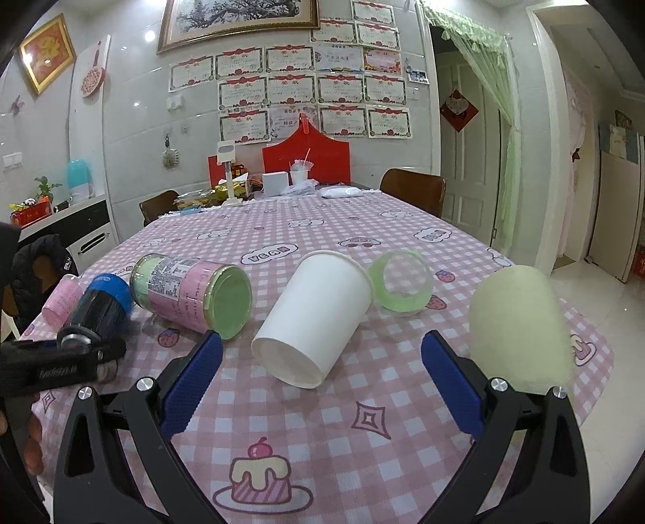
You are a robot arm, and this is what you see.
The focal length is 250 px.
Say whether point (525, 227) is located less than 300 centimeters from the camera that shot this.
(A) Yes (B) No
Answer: (A) Yes
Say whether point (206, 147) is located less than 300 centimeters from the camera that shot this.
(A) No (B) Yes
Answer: (B) Yes
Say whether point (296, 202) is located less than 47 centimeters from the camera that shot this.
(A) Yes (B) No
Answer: (B) No
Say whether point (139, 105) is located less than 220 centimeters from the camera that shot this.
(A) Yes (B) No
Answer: (A) Yes
